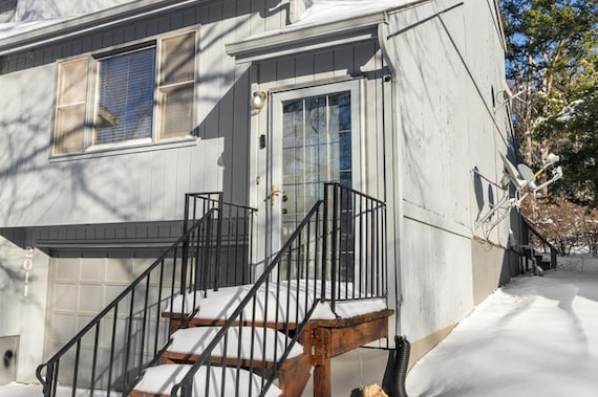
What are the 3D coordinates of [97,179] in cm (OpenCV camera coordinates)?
(-248, -23, 619)

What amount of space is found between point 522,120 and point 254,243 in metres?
17.0

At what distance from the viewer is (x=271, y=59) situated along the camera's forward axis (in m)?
4.59

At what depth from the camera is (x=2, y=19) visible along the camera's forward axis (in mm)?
8950

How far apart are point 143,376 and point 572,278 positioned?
8.44 m

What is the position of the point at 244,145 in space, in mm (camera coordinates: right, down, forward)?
(-572, -567, 5338)

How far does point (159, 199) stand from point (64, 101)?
2218 mm

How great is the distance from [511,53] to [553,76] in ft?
5.48

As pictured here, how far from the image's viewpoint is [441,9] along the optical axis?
6036 millimetres

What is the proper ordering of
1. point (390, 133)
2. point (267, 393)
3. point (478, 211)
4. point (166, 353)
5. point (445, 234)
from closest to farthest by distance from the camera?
point (267, 393) → point (166, 353) → point (390, 133) → point (445, 234) → point (478, 211)

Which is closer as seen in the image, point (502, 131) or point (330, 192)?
point (330, 192)

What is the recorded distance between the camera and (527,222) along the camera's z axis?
14994 mm

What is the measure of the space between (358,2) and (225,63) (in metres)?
1.60

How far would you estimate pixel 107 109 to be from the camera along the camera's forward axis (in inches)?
254

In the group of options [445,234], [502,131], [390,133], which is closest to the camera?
[390,133]

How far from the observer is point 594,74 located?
545 inches

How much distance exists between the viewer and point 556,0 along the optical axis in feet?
55.1

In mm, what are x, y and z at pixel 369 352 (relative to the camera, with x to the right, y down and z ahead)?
(573, 1247, 4103)

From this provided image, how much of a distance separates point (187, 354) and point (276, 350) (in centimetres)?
71

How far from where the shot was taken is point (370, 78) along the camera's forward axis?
439 cm

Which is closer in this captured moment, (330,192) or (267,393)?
(267,393)

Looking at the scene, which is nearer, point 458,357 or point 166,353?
point 166,353

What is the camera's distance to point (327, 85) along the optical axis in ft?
14.8
